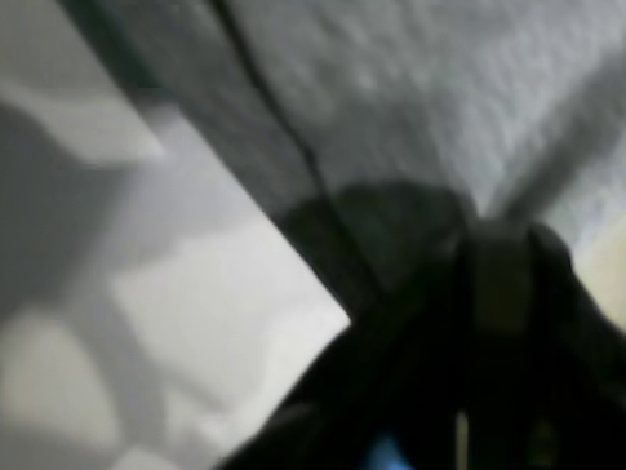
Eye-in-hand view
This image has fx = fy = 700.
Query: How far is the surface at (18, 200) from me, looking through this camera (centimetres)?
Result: 14.7 centimetres
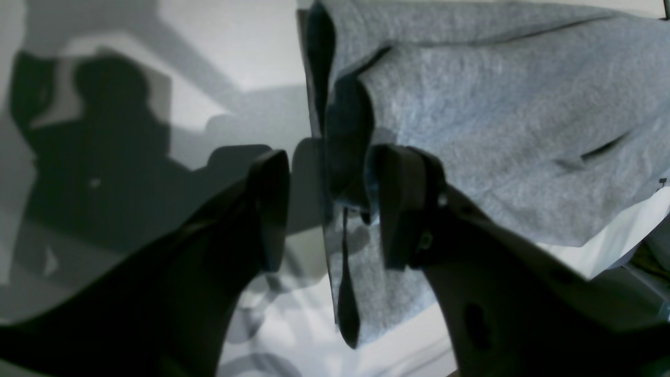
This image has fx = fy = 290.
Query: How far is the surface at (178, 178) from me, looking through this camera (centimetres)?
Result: 11.2 centimetres
